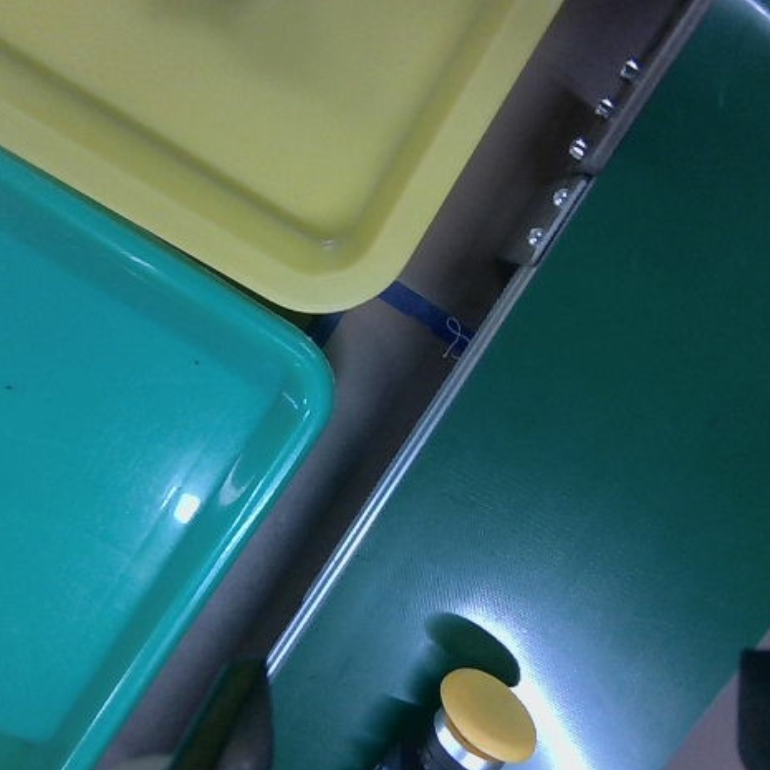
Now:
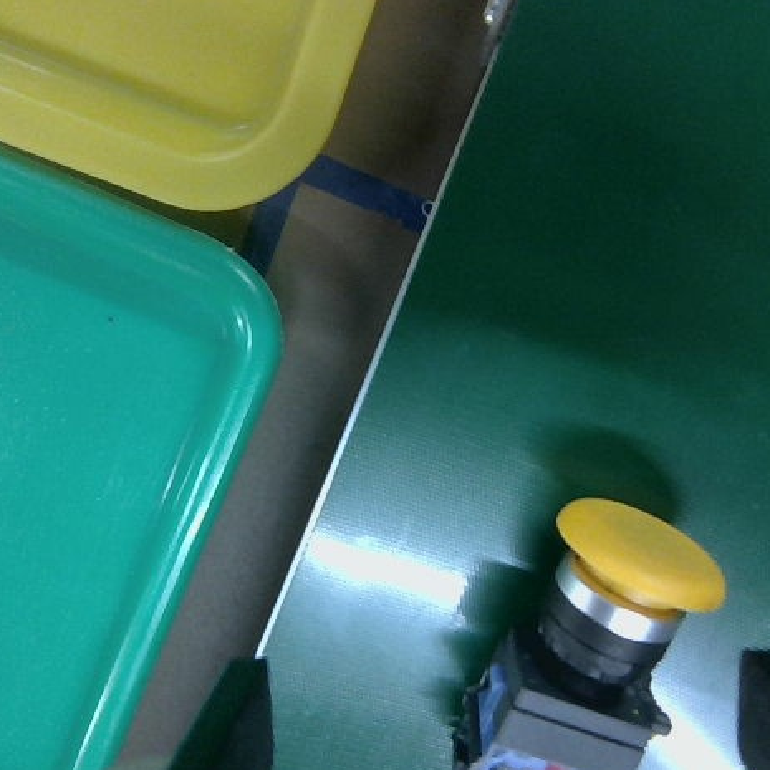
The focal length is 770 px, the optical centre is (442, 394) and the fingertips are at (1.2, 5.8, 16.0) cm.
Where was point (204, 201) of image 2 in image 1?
[301, 304]
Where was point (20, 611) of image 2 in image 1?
[77, 569]
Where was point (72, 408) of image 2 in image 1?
[154, 422]
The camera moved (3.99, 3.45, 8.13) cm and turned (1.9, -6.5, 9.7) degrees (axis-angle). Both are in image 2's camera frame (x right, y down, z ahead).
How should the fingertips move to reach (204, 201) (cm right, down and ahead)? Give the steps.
Match in image 1: (301, 304)
Lens distortion: small
Without the rotation = (301, 304) rotated by (-1.9, 6.5, -9.7) degrees = (379, 348)
Disparity in x = 379 - 204 = 175 px
Pixels from centre = 379 - 442 = -63 px
Depth = (focal length * move right - pixels from centre * move ahead) / disparity = (770 * 3.99 - (-63) * 8.13) / 175 = (3072.3 - (-512.19)) / 175 = 3584.49 / 175 = 20.5 cm
Right of the camera = (x - centre x) * depth / focal length = (204 - 442) * 20.5 / 770 = -6.3 cm
Down from the camera = (y - centre y) * depth / focal length = (201 - 394) * 20.5 / 770 = -5.1 cm
Offset = (right, down, depth) - fingertips = (-6.3, -5.1, 20.5) - (1.2, 5.8, 16.0) = (-7.5, -10.9, 4.5) cm
Would the fingertips close on that exact spot? no
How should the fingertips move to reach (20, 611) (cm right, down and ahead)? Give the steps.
Match in image 1: (77, 569)
Lens distortion: small
Without the rotation = (77, 569) rotated by (-1.9, 6.5, -9.7) degrees = (211, 638)
Disparity in x = 211 - 20 = 191 px
Pixels from centre = 211 - 442 = -231 px
Depth = (focal length * move right - pixels from centre * move ahead) / disparity = (770 * 3.99 - (-231) * 8.13) / 191 = (3072.3 - (-1878.03)) / 191 = 4950.33 / 191 = 25.9 cm
Right of the camera = (x - centre x) * depth / focal length = (20 - 442) * 25.9 / 770 = -14.2 cm
Down from the camera = (y - centre y) * depth / focal length = (611 - 394) * 25.9 / 770 = 7.3 cm
Offset = (right, down, depth) - fingertips = (-14.2, 7.3, 25.9) - (1.2, 5.8, 16.0) = (-15.4, 1.5, 9.9) cm
Would the fingertips close on that exact spot? no
